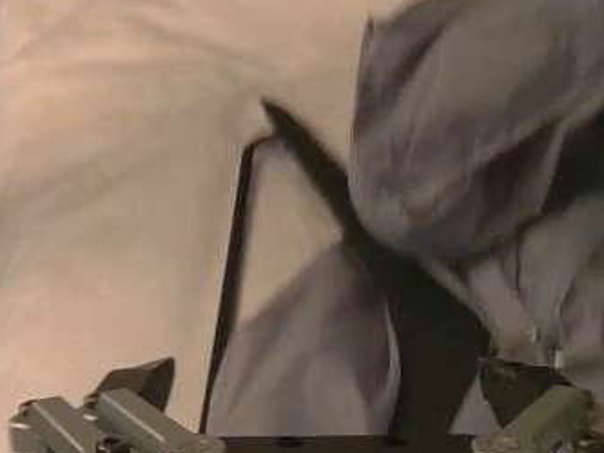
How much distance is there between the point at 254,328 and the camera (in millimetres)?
338

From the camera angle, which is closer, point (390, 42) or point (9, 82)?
point (390, 42)

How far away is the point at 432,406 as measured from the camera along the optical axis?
0.954 ft

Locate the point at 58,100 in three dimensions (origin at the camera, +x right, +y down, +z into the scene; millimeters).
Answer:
(-216, -112, 628)

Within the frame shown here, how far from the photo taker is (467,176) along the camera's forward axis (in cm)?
32.7

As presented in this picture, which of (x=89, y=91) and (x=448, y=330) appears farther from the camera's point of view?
(x=89, y=91)

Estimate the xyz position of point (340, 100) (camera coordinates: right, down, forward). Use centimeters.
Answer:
(2.6, -8.7, 49.5)

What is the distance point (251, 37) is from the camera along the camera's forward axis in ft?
1.928

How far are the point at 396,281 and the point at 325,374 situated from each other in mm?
62

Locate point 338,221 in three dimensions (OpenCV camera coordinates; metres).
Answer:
(0.019, -0.003, 0.389)

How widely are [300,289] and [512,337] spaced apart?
10.3 centimetres

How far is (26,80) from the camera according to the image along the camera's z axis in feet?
2.229

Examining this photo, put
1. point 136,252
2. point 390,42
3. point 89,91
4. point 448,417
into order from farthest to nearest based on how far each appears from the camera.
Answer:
point 89,91 > point 136,252 > point 390,42 > point 448,417

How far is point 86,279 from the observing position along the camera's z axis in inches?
17.74

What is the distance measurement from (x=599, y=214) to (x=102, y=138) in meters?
0.384

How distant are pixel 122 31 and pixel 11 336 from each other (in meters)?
0.326

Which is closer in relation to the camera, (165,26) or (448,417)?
(448,417)

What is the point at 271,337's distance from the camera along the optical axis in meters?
0.331

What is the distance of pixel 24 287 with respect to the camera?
0.474 m

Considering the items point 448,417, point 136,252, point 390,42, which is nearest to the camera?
point 448,417

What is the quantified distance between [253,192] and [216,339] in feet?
0.359

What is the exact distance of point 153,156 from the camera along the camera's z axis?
520 mm

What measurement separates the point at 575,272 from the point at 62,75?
510 mm
